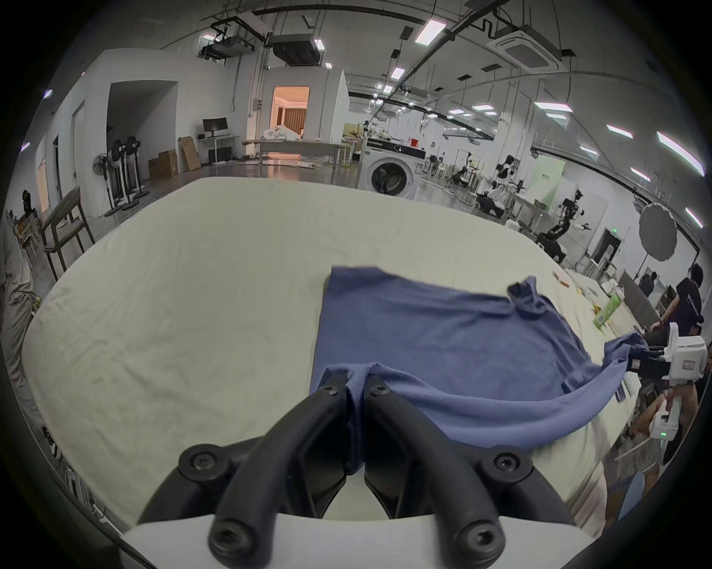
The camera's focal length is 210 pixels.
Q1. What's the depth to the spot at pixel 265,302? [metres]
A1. 0.299 metres

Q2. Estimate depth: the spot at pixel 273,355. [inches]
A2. 9.3 inches

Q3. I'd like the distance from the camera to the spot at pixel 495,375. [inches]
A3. 10.2 inches

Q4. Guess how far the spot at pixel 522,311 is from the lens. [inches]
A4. 14.6 inches

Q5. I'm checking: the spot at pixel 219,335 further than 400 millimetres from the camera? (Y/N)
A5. N

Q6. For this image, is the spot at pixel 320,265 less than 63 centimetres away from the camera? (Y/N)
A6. Y

